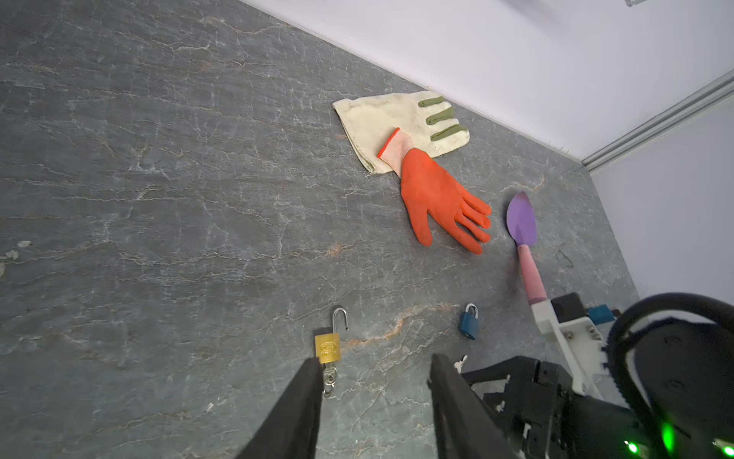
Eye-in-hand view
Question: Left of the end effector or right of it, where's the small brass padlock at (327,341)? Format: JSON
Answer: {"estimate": "left"}

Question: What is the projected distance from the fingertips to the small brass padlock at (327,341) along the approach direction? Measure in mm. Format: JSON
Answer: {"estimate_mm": 122}

